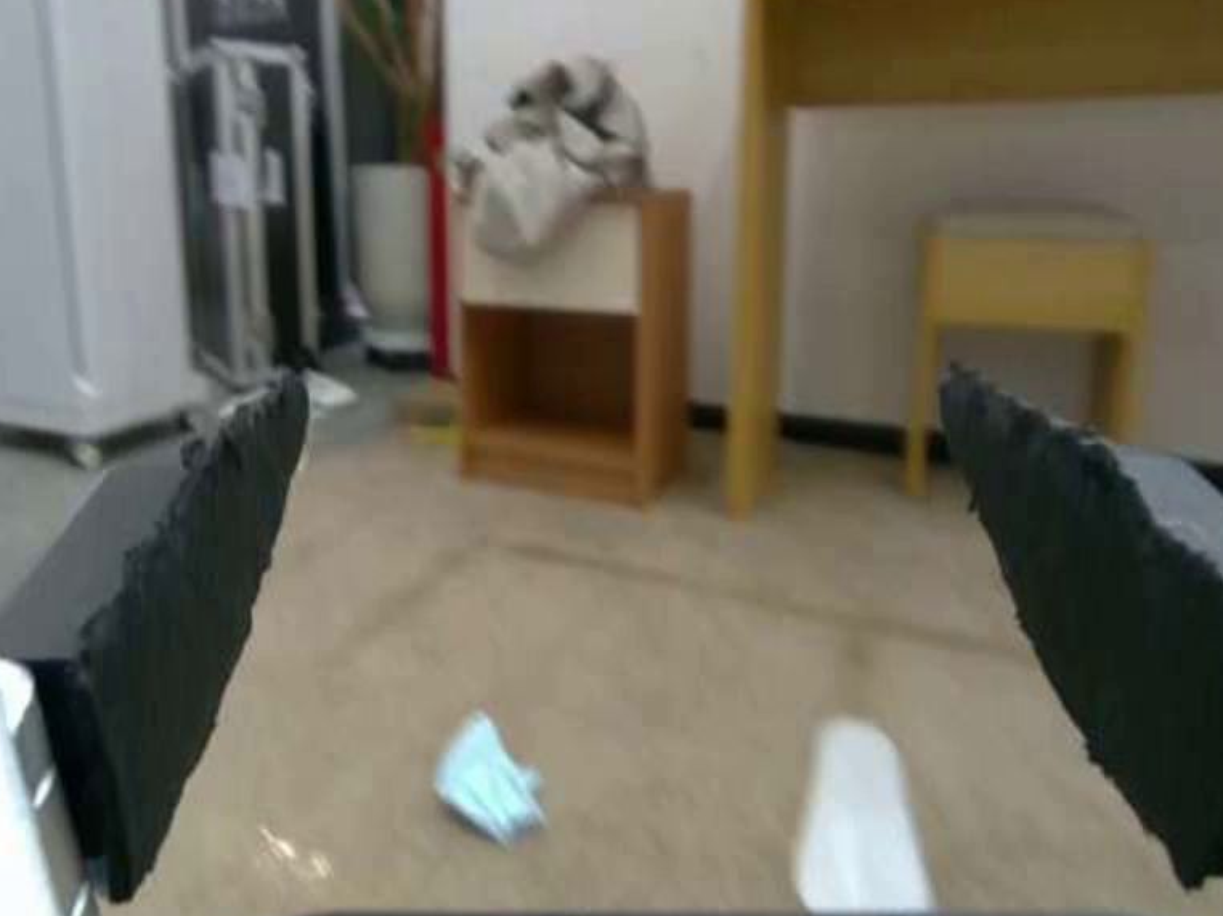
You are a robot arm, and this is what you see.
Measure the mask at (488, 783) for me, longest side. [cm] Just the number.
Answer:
11.7
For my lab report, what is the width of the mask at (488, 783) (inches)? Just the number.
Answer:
3.1
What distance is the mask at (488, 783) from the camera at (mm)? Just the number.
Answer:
751
